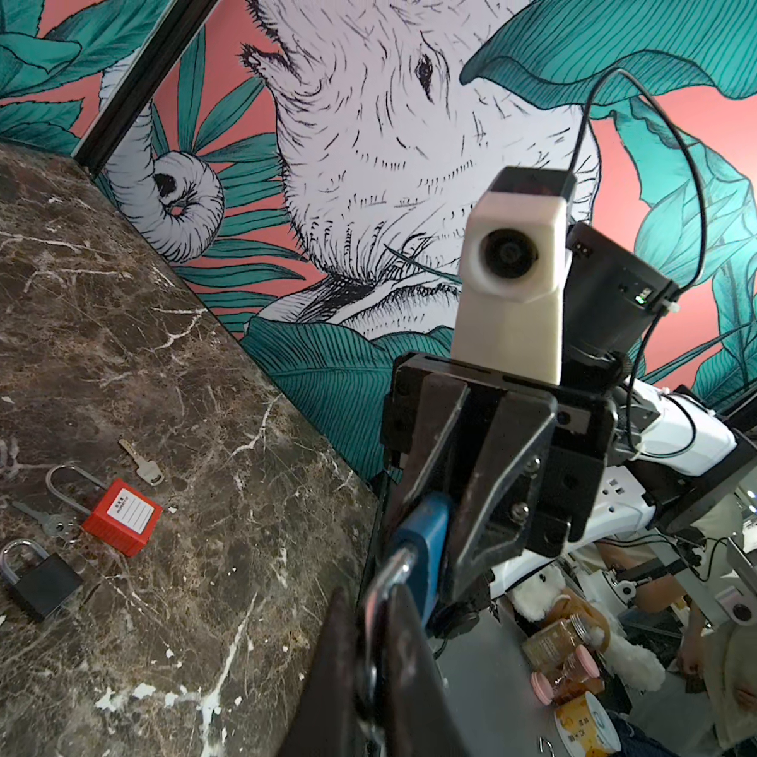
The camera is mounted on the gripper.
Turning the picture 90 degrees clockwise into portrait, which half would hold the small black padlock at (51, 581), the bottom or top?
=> top
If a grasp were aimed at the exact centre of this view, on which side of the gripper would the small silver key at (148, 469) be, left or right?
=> left
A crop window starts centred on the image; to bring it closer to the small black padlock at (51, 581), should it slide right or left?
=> left
